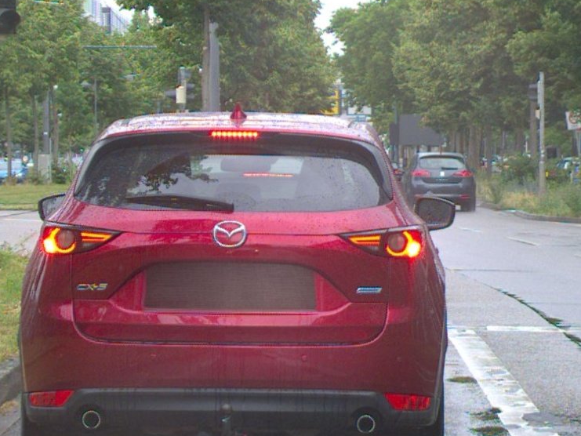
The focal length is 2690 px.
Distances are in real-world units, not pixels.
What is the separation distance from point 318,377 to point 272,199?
861 millimetres

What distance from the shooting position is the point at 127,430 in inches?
442

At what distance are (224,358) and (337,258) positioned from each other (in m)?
0.61

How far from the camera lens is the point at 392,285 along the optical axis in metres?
11.0

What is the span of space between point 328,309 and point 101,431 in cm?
115

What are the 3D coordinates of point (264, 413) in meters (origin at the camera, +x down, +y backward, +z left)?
(0.79, -10.94, 0.10)

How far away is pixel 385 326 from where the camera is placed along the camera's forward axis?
36.2 ft

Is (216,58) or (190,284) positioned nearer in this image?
(190,284)

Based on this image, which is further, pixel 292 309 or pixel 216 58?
pixel 216 58

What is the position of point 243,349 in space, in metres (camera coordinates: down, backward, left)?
(0.53, -11.05, 0.19)

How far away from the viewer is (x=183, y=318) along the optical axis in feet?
36.2

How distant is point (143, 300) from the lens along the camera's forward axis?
36.2 feet

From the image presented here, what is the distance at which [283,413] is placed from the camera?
1094 centimetres

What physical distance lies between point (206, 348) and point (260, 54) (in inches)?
2690

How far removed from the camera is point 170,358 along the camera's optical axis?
10998 mm

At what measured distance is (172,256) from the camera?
10.9 metres

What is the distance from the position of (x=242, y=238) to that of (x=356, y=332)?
599mm

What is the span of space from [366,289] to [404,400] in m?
0.48

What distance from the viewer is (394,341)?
435 inches

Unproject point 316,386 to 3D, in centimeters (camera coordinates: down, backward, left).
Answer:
(68, -1097, -11)
